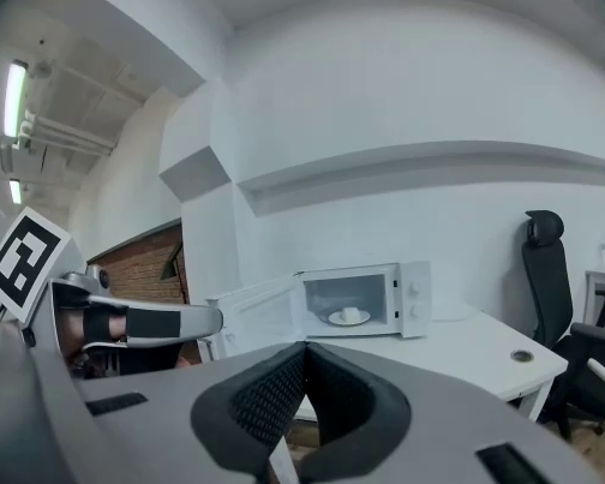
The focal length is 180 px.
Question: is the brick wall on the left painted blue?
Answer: No, the brick wall is reddish-brown.

Question: Is the spot at pixel (429, 130) in front of the spot at pixel (166, 234), as seen from the camera? Answer yes or no.
Answer: yes

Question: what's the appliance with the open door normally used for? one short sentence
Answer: It's a microwave, used for heating food.

Question: Say whether the plate at (337, 318) sits closer to the lens than the spot at pixel (210, 237) does. Answer yes or no.
Answer: yes

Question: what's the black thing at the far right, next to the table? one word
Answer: Chair

